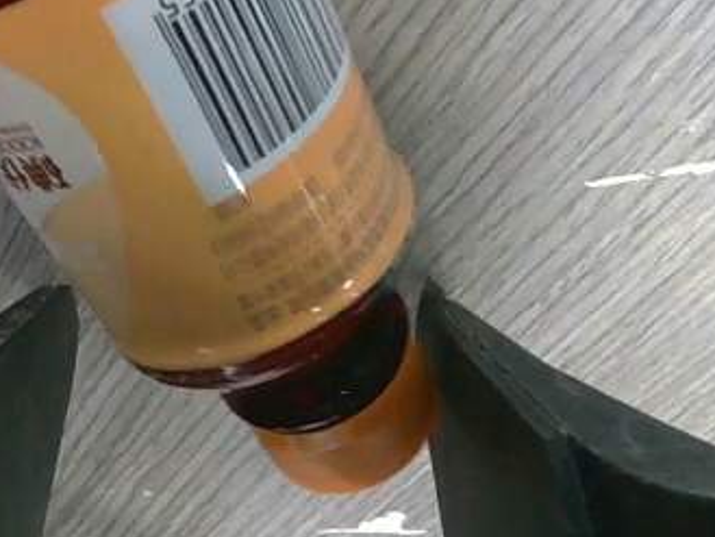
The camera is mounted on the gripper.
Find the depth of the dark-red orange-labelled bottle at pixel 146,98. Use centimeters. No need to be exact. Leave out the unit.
8

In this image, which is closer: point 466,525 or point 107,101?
point 107,101

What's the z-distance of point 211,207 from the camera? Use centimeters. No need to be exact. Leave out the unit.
9

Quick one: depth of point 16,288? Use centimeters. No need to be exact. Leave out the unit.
15

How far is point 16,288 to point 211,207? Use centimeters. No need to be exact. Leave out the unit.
8

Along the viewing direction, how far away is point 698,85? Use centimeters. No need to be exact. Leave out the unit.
13

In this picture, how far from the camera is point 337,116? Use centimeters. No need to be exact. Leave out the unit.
9

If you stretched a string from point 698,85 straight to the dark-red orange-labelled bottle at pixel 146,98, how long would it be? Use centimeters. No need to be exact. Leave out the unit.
8

